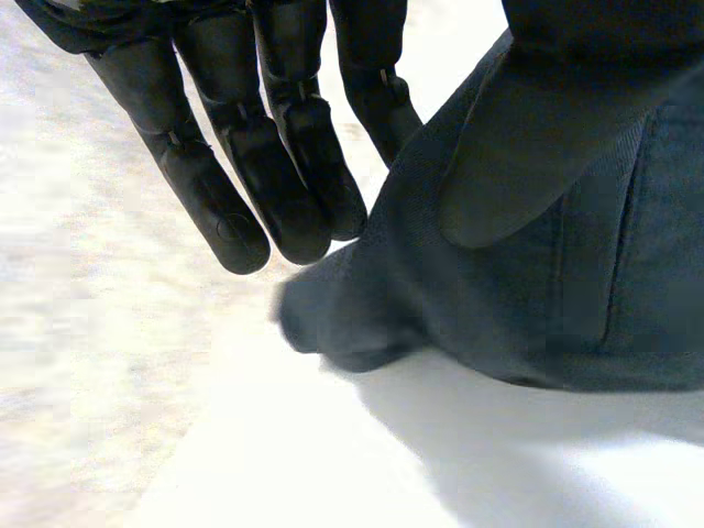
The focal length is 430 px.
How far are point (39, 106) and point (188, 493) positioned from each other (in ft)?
1.379

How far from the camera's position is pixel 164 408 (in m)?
0.504

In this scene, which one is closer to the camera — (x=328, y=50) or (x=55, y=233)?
(x=55, y=233)

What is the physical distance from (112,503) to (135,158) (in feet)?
1.268

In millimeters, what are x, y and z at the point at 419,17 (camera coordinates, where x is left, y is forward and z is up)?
(-103, 662, 387)

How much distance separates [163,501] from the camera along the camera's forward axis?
18.20 inches

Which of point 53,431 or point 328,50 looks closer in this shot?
point 53,431

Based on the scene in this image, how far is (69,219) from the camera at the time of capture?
44.9cm

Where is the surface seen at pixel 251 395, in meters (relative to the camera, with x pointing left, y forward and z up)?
(0.114, 0.481, -0.143)

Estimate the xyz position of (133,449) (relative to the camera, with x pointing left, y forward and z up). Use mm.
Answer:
(250, 488, -207)

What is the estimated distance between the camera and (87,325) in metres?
0.460

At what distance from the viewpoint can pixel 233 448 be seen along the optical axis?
0.432m

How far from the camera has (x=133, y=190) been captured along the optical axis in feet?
1.569

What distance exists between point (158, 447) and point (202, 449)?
70 mm

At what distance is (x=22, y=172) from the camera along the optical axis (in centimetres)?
42.7

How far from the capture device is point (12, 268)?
42.6cm

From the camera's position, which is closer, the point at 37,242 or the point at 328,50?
the point at 37,242

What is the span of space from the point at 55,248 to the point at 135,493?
0.289 metres

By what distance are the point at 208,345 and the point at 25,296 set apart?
0.633 ft

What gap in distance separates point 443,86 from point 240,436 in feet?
1.945

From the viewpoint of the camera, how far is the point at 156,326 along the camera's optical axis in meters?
0.496
